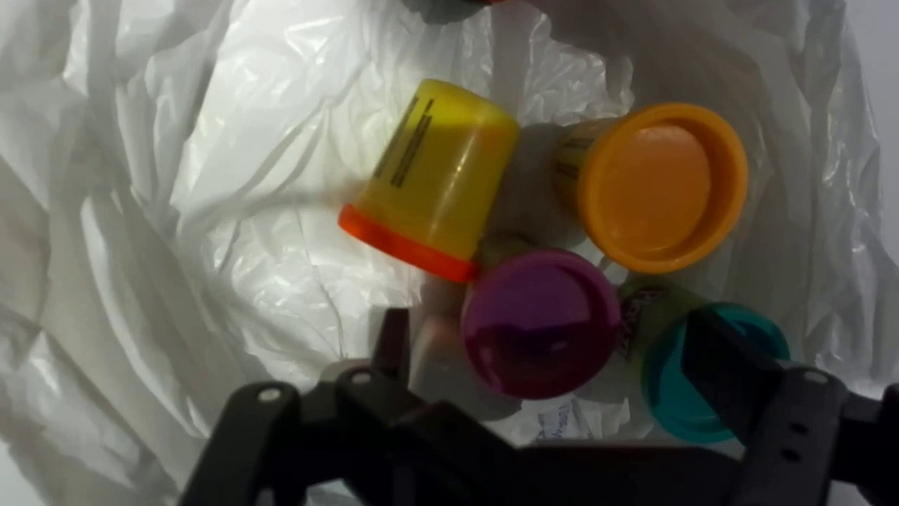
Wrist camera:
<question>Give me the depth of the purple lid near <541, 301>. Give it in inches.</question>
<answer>7in</answer>
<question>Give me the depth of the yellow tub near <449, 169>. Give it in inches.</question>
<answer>6in</answer>
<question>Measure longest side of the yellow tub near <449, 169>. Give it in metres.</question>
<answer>0.06m</answer>
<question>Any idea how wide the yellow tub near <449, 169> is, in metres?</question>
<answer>0.04m</answer>
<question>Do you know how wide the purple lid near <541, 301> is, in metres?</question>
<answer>0.05m</answer>
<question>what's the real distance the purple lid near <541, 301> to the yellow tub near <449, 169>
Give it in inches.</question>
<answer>2in</answer>
